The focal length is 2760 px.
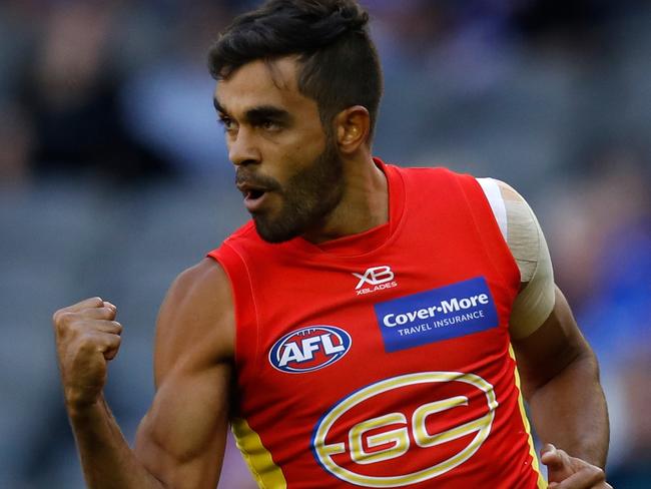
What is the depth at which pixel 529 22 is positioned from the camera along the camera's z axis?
18.7 metres

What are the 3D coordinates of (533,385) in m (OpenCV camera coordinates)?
(0.69, 0.47, 9.11)

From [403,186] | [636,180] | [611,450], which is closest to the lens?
[403,186]

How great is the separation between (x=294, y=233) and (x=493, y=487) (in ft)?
3.05

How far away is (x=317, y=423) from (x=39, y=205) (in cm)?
1039

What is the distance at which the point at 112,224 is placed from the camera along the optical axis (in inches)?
703

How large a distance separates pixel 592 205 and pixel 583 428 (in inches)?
283

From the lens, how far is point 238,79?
7.75 m

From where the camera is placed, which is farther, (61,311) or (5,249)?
(5,249)

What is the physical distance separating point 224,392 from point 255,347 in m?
0.15

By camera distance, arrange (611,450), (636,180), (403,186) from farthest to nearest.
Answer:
(636,180), (611,450), (403,186)

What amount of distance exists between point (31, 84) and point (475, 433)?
10.6 meters

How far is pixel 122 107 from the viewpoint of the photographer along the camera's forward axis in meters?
17.6

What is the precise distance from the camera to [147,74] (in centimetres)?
1856

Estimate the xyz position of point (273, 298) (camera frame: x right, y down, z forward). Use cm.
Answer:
(-15, 15, 784)

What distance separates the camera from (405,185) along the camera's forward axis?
8477mm

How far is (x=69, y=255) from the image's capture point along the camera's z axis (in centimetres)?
1759

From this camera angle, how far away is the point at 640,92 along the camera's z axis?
696 inches

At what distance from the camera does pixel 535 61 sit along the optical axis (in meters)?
18.4

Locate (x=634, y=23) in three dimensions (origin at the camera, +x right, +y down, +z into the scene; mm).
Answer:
(2076, -1484, 18516)

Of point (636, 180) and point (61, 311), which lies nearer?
point (61, 311)

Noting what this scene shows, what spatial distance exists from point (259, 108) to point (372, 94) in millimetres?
742

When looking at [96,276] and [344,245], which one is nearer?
[344,245]
